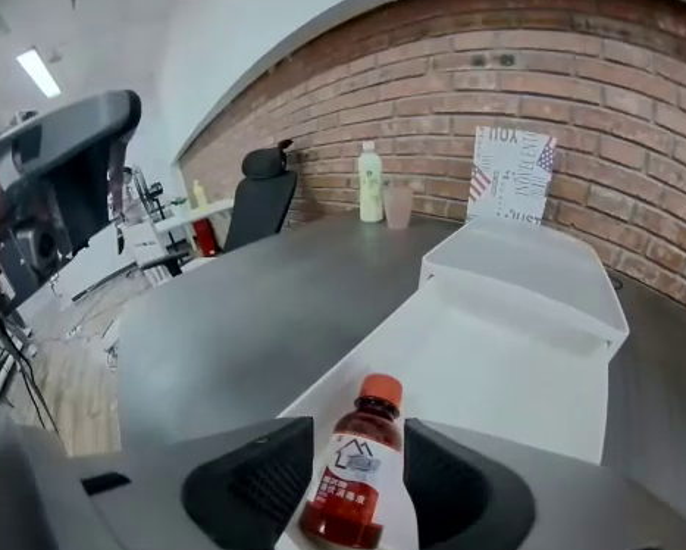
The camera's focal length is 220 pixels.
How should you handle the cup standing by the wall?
Grip it gently and keep it upright.
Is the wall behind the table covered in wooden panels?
No, it is a brick wall.
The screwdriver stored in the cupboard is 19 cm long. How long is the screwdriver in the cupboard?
19 cm
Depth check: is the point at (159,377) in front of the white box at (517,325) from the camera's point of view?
No.
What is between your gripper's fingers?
A bottle of red liquid
